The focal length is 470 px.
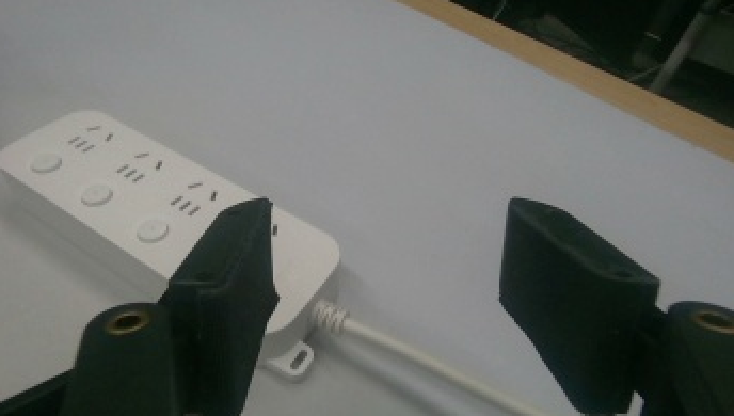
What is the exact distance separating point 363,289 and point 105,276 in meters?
0.142

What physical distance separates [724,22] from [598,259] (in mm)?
1892

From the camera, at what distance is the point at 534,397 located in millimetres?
232

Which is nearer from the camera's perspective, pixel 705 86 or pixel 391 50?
pixel 391 50

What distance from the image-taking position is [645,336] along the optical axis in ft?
0.238

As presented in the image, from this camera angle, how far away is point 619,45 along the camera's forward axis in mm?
1955

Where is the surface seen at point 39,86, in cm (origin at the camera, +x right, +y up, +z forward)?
(-26.0, 9.7, 34.8)

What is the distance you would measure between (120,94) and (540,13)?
7.192 ft

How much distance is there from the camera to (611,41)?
77.83 inches

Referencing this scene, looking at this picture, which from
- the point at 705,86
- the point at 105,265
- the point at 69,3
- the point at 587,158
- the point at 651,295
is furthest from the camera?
the point at 705,86

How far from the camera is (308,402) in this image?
0.214 m

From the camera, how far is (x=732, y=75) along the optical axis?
1.608 metres

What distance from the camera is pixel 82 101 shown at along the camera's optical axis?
34.3 centimetres

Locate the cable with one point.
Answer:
(440,368)

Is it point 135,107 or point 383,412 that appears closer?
point 383,412

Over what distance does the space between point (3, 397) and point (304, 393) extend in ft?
0.436

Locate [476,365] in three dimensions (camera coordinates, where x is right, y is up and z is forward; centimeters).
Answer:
(5.5, -8.0, 23.9)

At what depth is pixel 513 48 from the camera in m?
0.511
